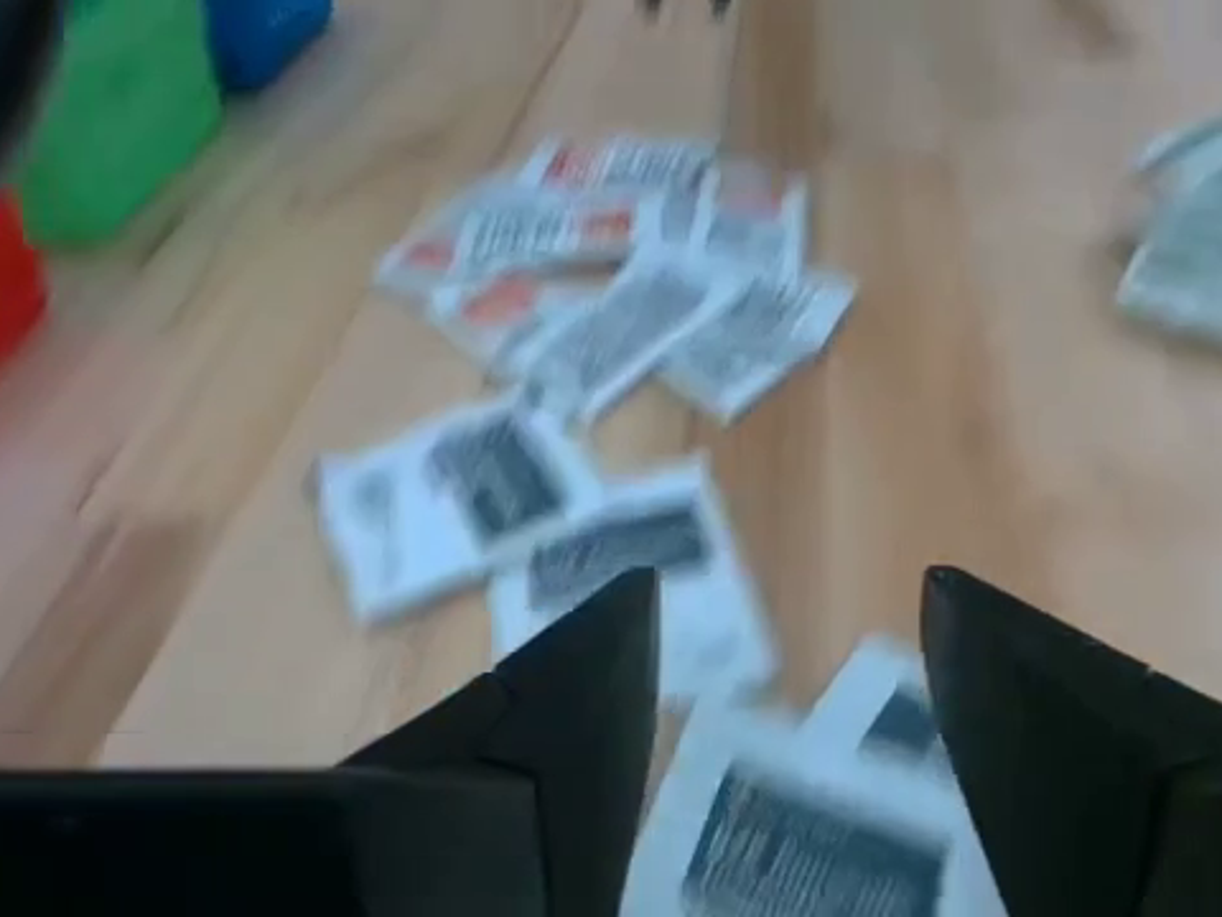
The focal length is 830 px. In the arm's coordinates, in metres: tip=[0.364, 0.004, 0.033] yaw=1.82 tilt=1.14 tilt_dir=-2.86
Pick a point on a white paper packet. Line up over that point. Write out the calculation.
White paper packet: pixel (729, 365)
Where the gripper would land: (800, 760)
Offset right in the image: about -0.011 m
Offset up in the image: about 0.102 m
Image right, in the arm's axes = (cos(yaw), sin(yaw)) = (cos(1.82), sin(1.82)) = (-0.247, 0.969)
Image up, in the arm's axes = (-sin(yaw), cos(yaw)) = (-0.969, -0.247)
Move = offset right * image right + offset up * image up = -0.011 * (-0.247, 0.969) + 0.102 * (-0.969, -0.247) = (-0.096, -0.036) m
Goal = tip + move = (0.364, 0.004) + (-0.096, -0.036) = (0.268, -0.032) m
Length of the move = sqrt((-0.096)^2 + (-0.036)^2) = 0.103 m
Already lined up (within 0.02 m)? 0.103 >= 0.02, so no
